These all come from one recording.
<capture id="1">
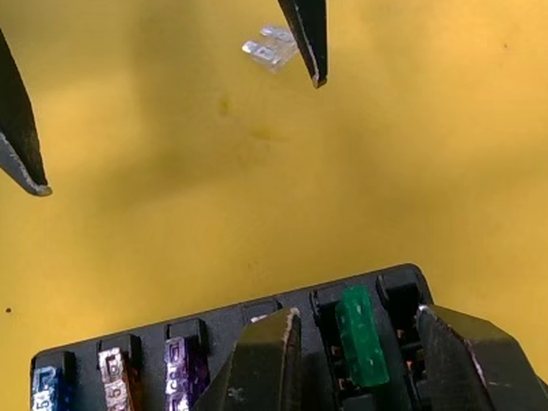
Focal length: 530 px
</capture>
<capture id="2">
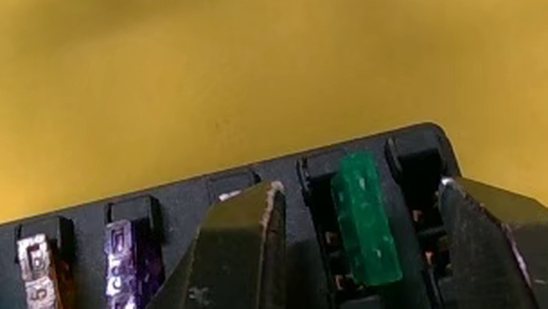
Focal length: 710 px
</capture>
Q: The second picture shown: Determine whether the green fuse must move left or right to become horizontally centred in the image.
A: left
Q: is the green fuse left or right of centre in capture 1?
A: right
